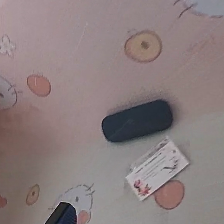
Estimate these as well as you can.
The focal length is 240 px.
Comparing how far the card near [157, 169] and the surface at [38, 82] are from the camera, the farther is the surface at [38, 82].
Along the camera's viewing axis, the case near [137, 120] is 18.5 inches out.
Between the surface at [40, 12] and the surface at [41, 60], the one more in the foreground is the surface at [40, 12].
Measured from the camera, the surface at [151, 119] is 18.0 inches away.
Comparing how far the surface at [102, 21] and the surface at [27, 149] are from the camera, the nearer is the surface at [102, 21].
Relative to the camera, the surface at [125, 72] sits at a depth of 18.4 inches.
